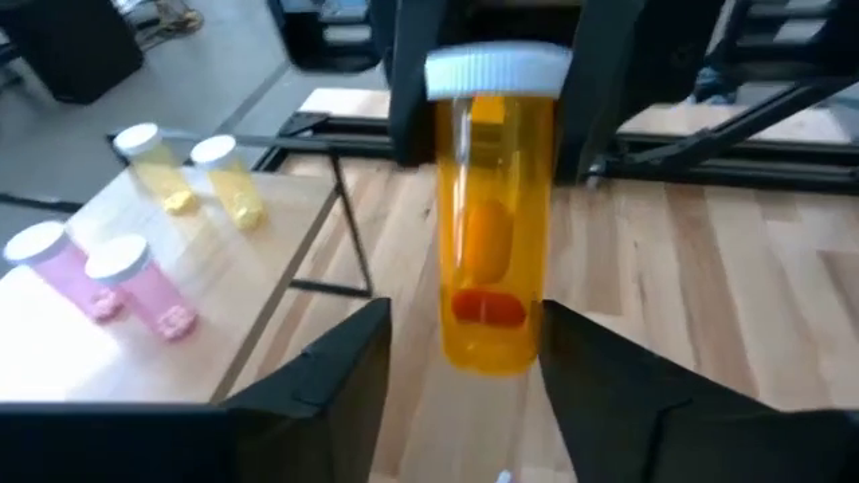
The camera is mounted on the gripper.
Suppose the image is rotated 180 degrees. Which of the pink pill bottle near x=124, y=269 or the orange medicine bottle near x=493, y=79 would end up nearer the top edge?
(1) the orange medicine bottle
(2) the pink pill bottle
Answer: 2
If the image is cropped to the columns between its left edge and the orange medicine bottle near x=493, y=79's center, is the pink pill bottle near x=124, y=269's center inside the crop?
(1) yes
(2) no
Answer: 1
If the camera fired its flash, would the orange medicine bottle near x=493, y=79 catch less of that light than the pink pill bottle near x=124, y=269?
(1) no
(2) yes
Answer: 1
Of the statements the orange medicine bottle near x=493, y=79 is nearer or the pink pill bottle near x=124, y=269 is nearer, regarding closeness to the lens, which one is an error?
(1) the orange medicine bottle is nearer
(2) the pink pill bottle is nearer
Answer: 2
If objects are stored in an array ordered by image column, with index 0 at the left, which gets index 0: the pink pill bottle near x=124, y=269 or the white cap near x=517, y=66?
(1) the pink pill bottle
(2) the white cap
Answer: 1
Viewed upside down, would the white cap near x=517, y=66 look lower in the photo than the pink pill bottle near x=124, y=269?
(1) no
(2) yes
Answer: 2
